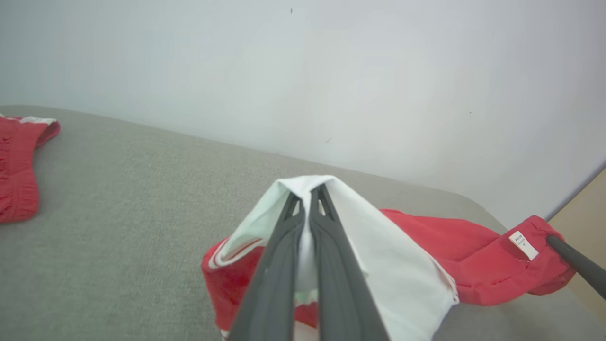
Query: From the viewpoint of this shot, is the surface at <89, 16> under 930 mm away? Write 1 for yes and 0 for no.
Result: 1
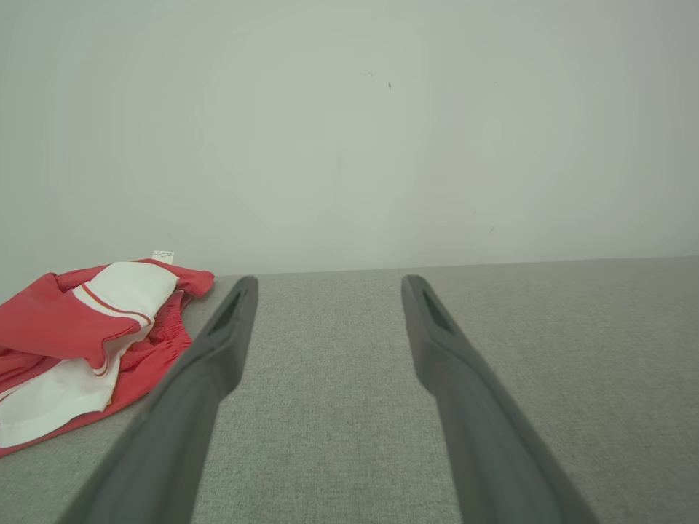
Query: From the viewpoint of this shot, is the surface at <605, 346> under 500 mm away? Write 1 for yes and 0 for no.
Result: 1
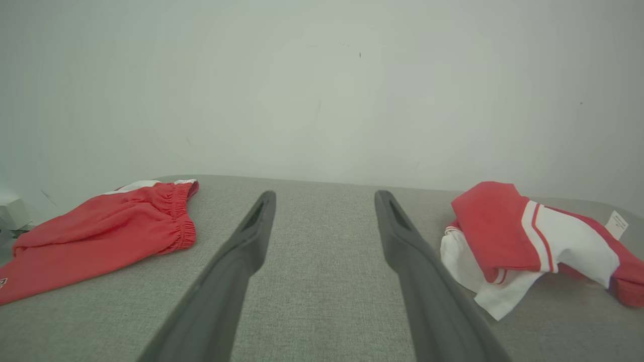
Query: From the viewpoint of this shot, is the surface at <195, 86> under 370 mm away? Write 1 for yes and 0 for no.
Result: 0
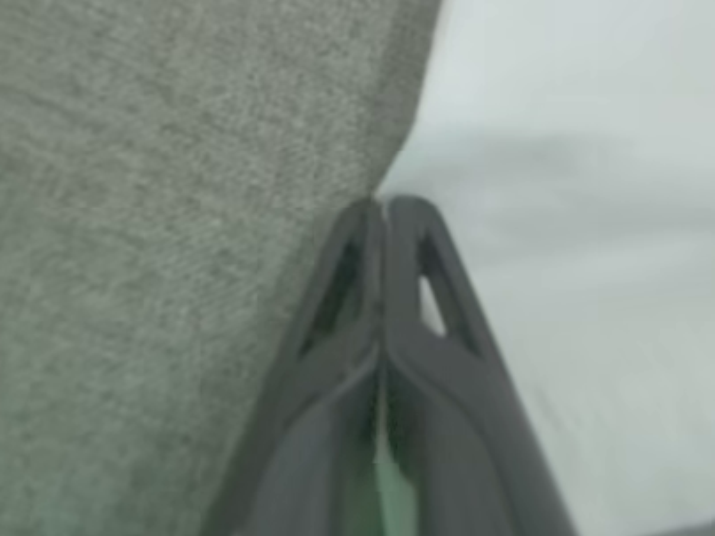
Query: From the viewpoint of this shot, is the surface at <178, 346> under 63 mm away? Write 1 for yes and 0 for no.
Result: 0
